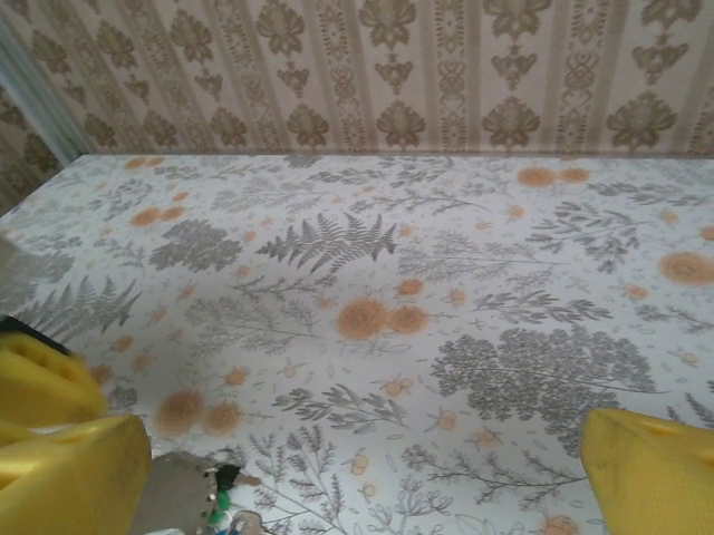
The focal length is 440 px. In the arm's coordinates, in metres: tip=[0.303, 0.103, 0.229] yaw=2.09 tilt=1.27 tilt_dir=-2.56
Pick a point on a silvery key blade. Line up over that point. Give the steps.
Silvery key blade: at (176, 501)
Going straight down, the gripper lands: below the image
Gap right in the image ≈ -0.173 m
Gap up in the image ≈ 0.070 m
Image right, in the arm's axes = (cos(yaw), sin(yaw)) = (cos(2.09), sin(2.09)) = (-0.496, 0.868)
Image up, in the arm's axes = (-sin(yaw), cos(yaw)) = (-0.868, -0.496)
Move = gap right × image right + gap up × image up = -0.173 × (-0.496, 0.868) + 0.070 × (-0.868, -0.496) = (0.025, -0.185) m
New position = tip + move = (0.303, 0.103) + (0.025, -0.185) = (0.328, -0.082) m
Length of the move = √(0.025² + (-0.185)²) = 0.187 m
Lined up already (within 0.02 m)? 0.187 ≥ 0.02, so no
